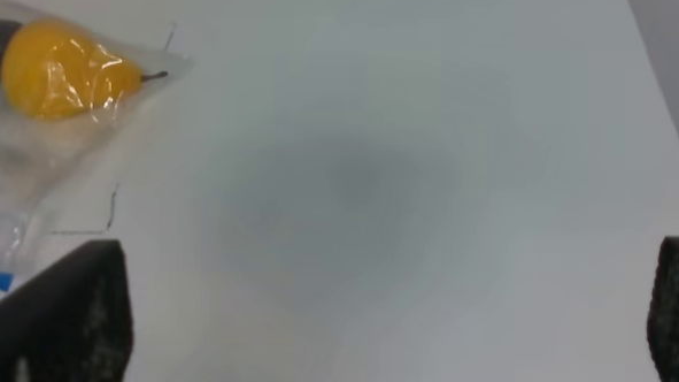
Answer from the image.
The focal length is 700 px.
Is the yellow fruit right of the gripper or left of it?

left

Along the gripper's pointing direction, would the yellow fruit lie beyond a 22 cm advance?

yes

